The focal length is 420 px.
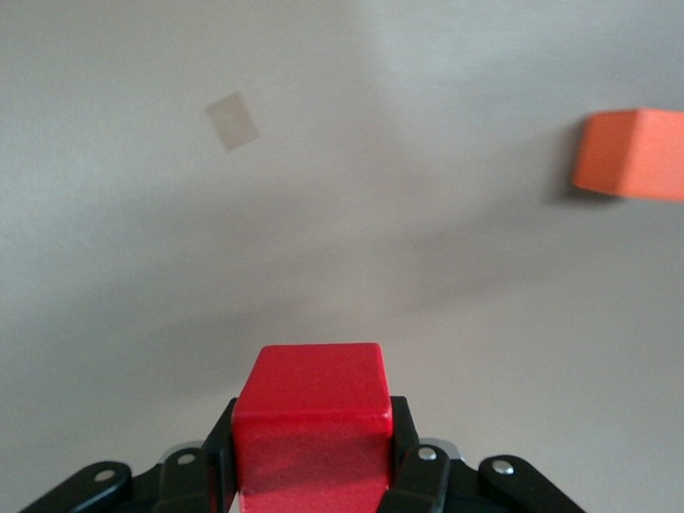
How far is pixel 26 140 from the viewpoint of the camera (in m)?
0.25

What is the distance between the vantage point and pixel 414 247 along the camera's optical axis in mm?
288

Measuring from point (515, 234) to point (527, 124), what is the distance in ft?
0.24

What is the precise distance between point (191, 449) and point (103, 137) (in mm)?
214

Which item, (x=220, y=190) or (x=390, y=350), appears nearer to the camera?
(x=220, y=190)

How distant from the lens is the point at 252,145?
260 mm

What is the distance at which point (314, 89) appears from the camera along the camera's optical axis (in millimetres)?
253

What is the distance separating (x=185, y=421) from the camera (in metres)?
0.31

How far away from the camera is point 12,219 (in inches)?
10.30

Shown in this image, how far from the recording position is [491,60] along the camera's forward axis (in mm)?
257

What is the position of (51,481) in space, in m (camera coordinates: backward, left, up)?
(-0.320, 0.228, -0.171)

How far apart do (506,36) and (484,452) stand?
1.029ft

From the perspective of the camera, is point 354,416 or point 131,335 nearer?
point 354,416

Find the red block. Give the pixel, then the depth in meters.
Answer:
[312,422], 0.122 meters

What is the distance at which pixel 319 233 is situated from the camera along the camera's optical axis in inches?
11.01

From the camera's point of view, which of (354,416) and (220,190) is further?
(220,190)

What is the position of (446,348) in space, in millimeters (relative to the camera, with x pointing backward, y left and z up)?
(-313, -76, -66)

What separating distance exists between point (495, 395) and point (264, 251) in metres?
0.21
